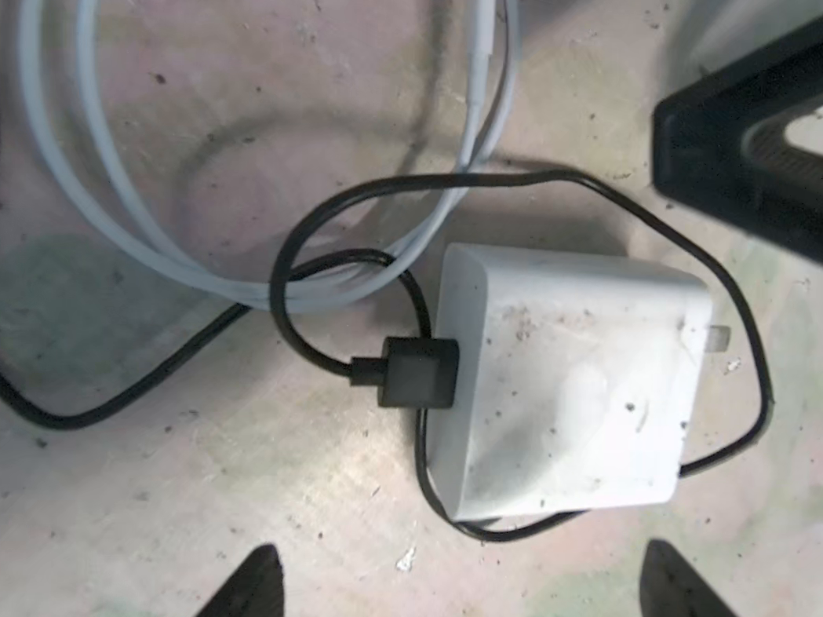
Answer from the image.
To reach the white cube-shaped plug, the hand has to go right.
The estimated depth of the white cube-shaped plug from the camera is 0.11 m.
